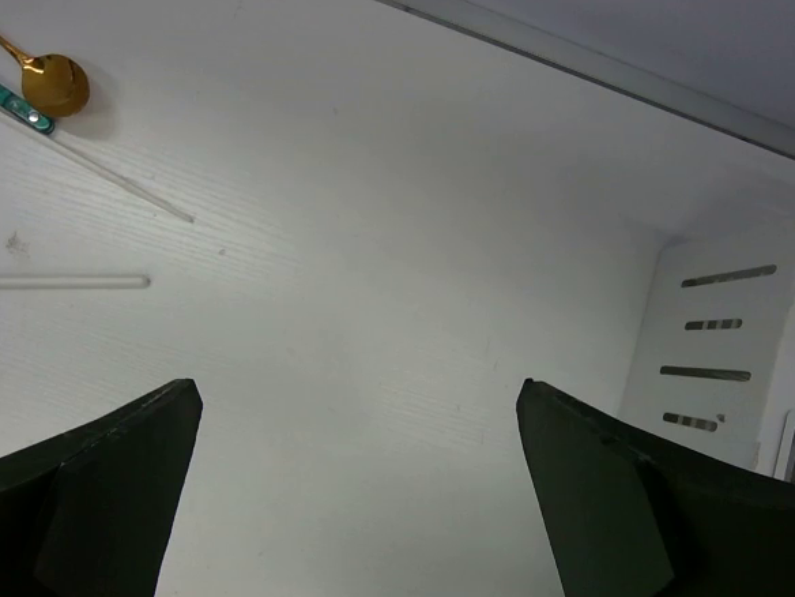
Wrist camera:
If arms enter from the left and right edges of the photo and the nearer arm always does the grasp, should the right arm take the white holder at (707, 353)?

yes

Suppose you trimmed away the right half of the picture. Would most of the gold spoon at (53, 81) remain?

yes

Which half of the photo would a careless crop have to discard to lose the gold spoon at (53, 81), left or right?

left

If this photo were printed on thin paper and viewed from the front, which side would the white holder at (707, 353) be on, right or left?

right

